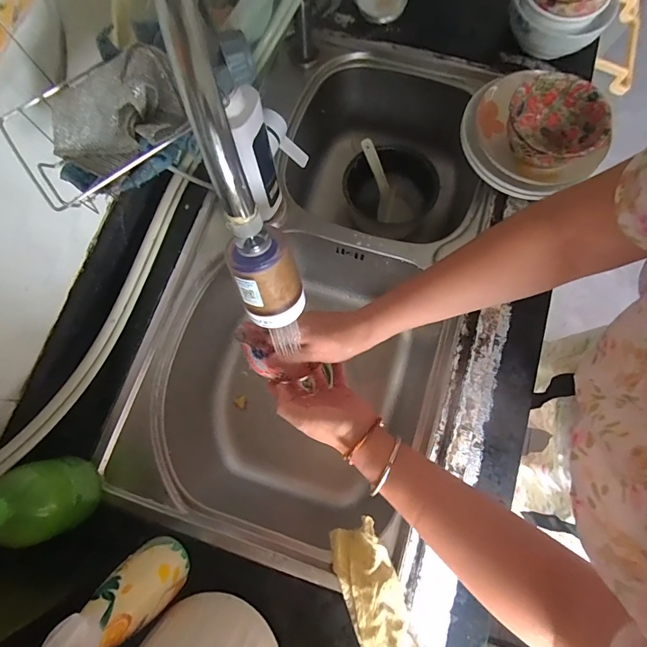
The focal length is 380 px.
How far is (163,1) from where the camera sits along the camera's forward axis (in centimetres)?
19.8

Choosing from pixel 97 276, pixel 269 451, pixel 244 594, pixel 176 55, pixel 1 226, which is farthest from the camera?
pixel 269 451

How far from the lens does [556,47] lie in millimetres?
576

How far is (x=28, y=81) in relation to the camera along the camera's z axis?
1.205ft

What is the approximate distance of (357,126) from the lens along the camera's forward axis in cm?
74.7

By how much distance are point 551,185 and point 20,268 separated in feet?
2.103

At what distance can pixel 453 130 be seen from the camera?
701 millimetres

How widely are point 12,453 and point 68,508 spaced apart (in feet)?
0.275

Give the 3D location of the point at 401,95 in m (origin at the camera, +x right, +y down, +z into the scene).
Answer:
(0.138, -0.405, 0.671)

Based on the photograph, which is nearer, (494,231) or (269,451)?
(494,231)

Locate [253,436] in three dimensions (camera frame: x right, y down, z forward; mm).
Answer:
(-120, 194, 647)

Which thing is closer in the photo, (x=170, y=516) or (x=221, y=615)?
(x=221, y=615)

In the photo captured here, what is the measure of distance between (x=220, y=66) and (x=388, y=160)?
16.72 inches

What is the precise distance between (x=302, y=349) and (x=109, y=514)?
324 millimetres

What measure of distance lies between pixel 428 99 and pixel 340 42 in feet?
0.576

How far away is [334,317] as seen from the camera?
1.327ft

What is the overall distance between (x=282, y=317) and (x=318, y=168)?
1.909 feet

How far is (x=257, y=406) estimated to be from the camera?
662 mm

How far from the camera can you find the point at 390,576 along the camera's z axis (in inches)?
16.84

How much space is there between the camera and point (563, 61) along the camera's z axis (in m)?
0.597

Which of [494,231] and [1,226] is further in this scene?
[1,226]

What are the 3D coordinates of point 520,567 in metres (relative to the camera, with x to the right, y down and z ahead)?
(0.149, 0.184, 0.285)

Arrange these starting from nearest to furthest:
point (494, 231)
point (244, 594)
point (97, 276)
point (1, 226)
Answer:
point (494, 231) → point (1, 226) → point (244, 594) → point (97, 276)
